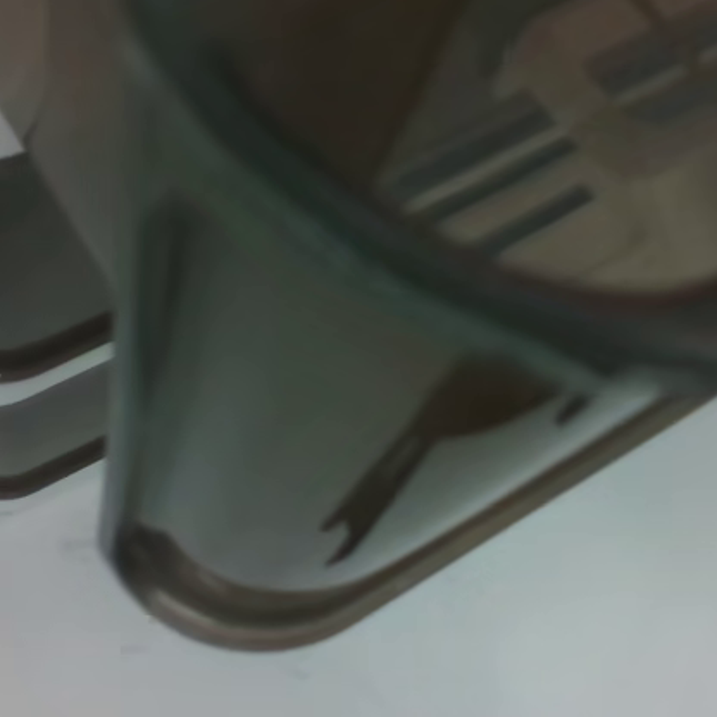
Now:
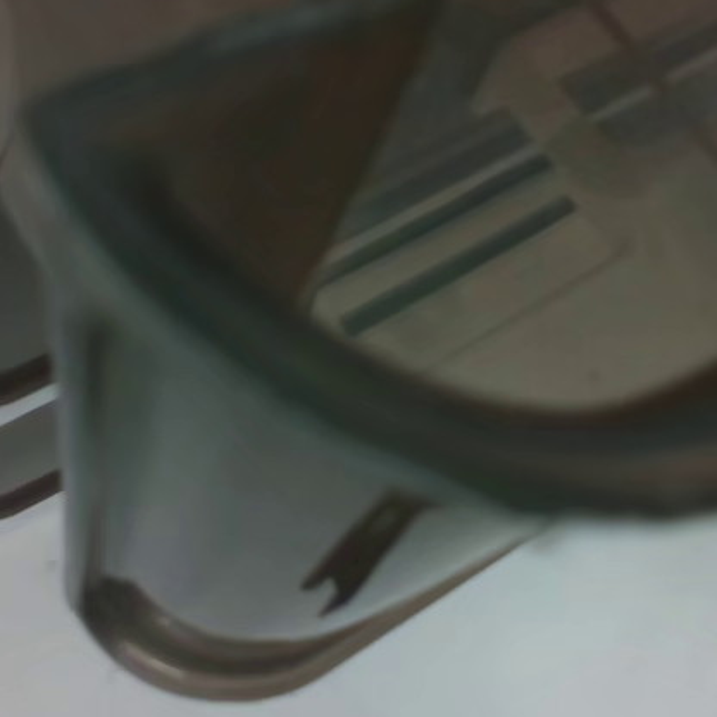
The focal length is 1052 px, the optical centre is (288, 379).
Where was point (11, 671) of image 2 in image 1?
[27, 649]
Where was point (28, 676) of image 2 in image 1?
[44, 654]
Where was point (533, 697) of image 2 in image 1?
[546, 684]
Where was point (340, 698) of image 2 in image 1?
[353, 682]
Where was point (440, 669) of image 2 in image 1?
[453, 655]
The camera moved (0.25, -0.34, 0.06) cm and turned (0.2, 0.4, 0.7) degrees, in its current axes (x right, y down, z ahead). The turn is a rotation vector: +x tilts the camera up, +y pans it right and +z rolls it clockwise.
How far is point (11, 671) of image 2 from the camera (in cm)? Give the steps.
Match in image 1: (27, 649)
Lens distortion: small
With the camera's turn undone = (27, 649) rotated by (-0.2, -0.4, -0.7) degrees = (22, 657)
Shift in y = 657 - 671 = -14 px
Pixels from centre = 657 - 379 = 278 px
Depth = (focal length · move down - pixels from centre · move ahead) / shift = (1052 · (-0.34) - 278 · 0.06) / (-14) = (-357.68 - 16.68) / (-14) = -374.36 / (-14) = 26.7 cm
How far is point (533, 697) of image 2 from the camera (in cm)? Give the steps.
Match in image 1: (546, 684)
Lens distortion: small
With the camera's turn undone = (546, 684) rotated by (-0.2, -0.4, -0.7) degrees = (542, 684)
Shift in y = 684 - 697 = -13 px
Pixels from centre = 684 - 379 = 305 px
Depth = (focal length · move down - pixels from centre · move ahead) / shift = (1052 · (-0.34) - 305 · 0.06) / (-13) = (-357.68 - 18.3) / (-13) = -375.98 / (-13) = 28.9 cm
